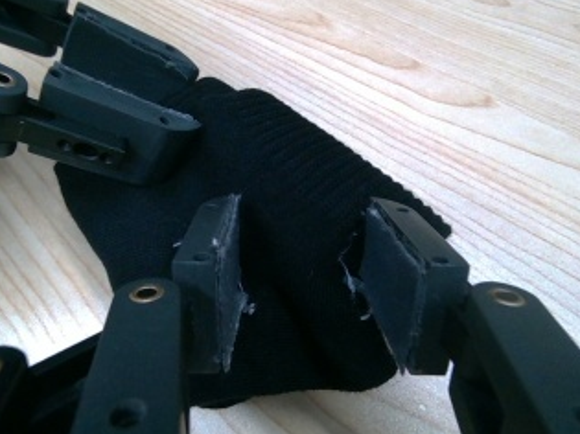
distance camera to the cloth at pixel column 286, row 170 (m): 0.10
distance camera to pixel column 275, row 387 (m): 0.10
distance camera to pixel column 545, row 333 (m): 0.06
